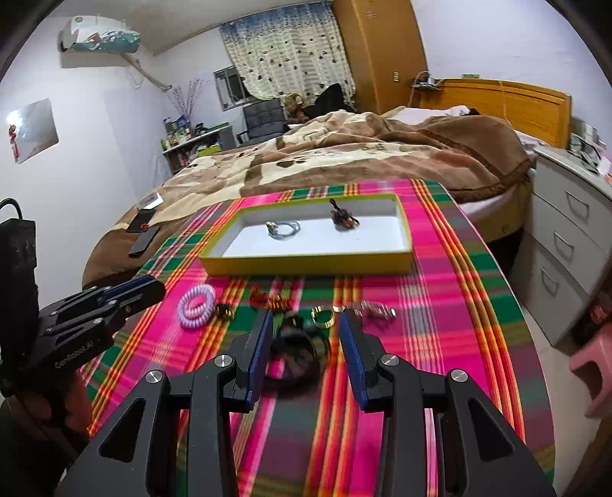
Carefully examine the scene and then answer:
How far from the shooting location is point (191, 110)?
2.203 metres

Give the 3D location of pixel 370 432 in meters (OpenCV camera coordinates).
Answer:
(0.049, 0.129, 0.132)

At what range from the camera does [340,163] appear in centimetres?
79.0

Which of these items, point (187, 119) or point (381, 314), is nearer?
point (381, 314)

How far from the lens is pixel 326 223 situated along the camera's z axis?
373 mm

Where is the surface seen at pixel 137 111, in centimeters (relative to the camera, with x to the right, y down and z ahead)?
(-170.9, -148.9, 160.4)

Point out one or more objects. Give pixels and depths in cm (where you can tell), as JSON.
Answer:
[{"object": "grey-blue cord bracelet", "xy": [284, 229]}, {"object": "pink stool", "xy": [592, 367]}, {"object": "pink spiral band", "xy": [196, 301]}, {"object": "yellow-rimmed white tray", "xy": [310, 263], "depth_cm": 27.1}, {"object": "gold ring", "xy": [323, 317]}]

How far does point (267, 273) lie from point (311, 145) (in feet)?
3.321

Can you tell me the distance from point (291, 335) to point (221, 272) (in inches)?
6.36

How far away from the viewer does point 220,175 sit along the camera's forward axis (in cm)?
100.9

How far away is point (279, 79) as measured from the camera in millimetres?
2084

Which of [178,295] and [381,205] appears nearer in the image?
[178,295]

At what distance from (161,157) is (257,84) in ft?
4.369

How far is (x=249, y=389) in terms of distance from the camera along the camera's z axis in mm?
69

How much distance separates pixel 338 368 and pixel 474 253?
0.226 metres

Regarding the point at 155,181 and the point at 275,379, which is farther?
the point at 155,181

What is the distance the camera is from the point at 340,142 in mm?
1061

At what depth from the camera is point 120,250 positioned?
24.32 inches
